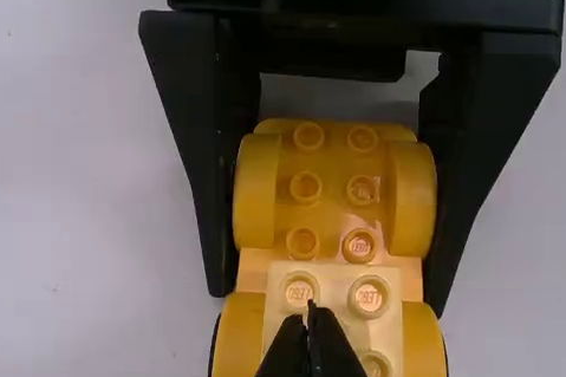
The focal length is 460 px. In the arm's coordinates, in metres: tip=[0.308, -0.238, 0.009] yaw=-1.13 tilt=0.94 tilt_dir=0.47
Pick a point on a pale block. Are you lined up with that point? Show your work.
Pale block: at (336, 294)
Going straight down, the gripper lands at: (315, 359)
Error right in the picture ≈ 0.006 m
Error up in the picture ≈ 0.010 m
Picture right, in the arm's axes = (cos(yaw), sin(yaw)) = (cos(-1.13), sin(-1.13)) = (0.427, -0.904)
Picture up, in the arm's axes = (-sin(yaw), cos(yaw)) = (0.904, 0.427)
Move = error right × picture right + error up × picture up = 0.006 × (0.427, -0.904) + 0.010 × (0.904, 0.427) = (0.012, -0.001) m
Target = tip + move = (0.308, -0.238) + (0.012, -0.001) = (0.320, -0.239) m
Length of the move = √(0.012² + (-0.001)²) = 0.012 m
Lined up (within 0.02 m)? 0.012 < 0.02, so yes
